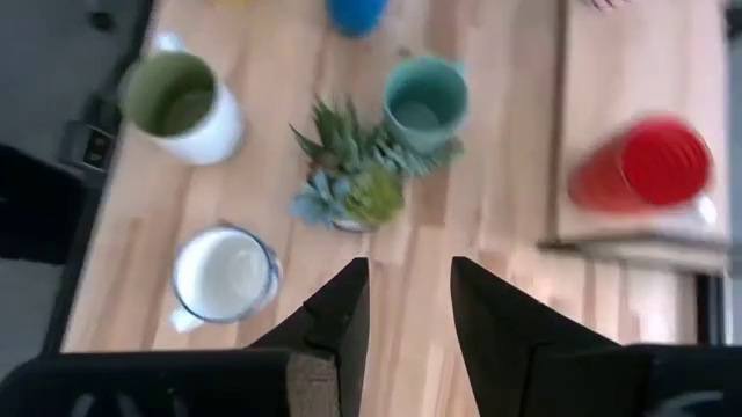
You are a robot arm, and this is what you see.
1. To tow the teal mug at column 426, row 90 over to the red mug at column 645, row 174, which way should the robot drag it, right or left?
right
2. If I slice the image with a vertical cut through the gripper, which piece, right or left, would not contain the red mug at column 645, row 174?
left
